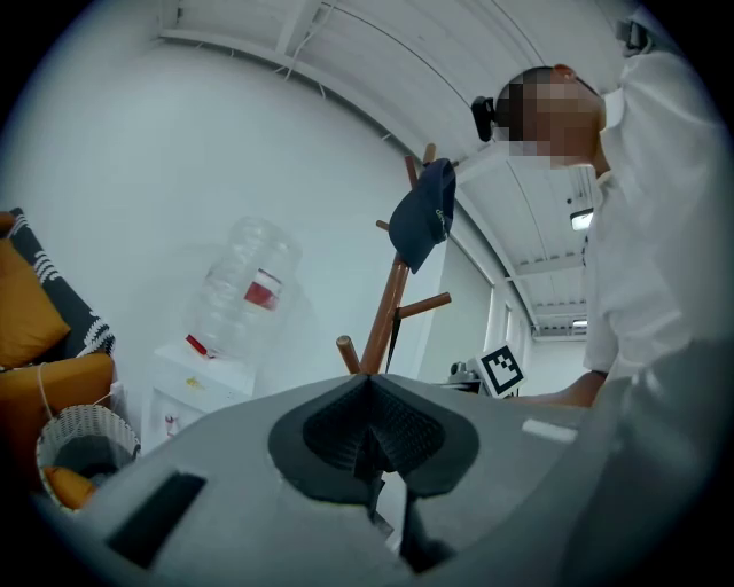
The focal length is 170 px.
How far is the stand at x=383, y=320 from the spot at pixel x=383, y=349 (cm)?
4.6 cm
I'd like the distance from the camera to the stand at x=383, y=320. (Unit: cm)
27.5 cm
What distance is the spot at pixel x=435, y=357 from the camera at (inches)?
55.0 in
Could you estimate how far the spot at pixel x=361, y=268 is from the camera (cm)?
99.5 cm
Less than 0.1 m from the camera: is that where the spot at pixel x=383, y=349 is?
No
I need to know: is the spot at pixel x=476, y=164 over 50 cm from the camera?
Yes
